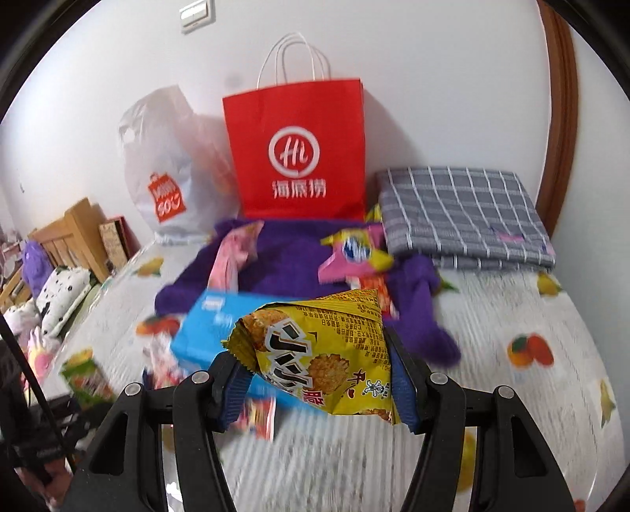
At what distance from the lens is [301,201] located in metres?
0.405

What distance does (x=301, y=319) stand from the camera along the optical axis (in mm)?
85

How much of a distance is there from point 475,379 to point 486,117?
475mm

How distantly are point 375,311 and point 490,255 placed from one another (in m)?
0.299

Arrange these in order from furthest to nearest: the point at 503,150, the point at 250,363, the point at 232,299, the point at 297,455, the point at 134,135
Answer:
the point at 503,150
the point at 134,135
the point at 232,299
the point at 297,455
the point at 250,363

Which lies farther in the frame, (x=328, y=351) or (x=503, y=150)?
(x=503, y=150)

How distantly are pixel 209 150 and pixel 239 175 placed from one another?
8.8 cm

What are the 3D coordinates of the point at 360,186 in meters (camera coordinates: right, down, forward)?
(0.065, -0.131, 0.374)

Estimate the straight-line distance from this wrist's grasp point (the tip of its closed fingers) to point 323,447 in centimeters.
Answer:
11.7

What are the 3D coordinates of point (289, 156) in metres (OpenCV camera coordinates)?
(-0.048, -0.178, 0.357)

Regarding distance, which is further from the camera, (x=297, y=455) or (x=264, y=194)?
(x=264, y=194)

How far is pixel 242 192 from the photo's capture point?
412mm

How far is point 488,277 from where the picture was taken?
0.309 m

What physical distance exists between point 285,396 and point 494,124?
57.9 cm

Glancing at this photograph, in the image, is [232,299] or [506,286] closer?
[232,299]

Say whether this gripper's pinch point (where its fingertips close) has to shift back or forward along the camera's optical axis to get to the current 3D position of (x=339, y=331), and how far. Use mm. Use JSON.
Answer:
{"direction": "back", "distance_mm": 41}

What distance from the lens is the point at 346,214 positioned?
405 mm

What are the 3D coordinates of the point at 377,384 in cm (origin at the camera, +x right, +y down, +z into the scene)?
(2.3, 4.7, 8.7)

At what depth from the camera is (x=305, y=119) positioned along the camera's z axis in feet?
1.037

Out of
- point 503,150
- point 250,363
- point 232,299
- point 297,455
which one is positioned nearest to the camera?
point 250,363

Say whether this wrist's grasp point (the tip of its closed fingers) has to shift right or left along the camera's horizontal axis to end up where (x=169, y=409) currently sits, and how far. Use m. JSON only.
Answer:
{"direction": "left", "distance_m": 0.051}

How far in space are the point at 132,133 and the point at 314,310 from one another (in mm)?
463

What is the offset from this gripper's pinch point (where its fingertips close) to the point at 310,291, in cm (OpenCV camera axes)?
(-1.3, -0.6, 18.1)

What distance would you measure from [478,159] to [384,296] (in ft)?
1.280

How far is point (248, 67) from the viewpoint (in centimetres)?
33.7

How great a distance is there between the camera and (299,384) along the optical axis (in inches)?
3.38

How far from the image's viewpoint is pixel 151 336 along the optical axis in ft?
0.858
